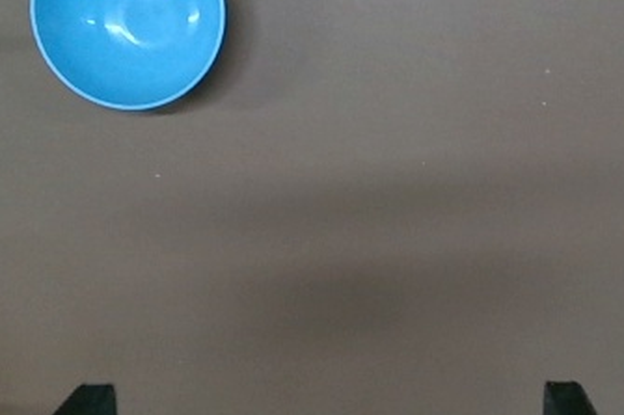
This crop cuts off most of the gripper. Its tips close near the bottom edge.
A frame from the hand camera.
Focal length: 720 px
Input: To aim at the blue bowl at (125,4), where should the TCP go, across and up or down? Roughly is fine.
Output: Shift 18 cm left and 12 cm up.
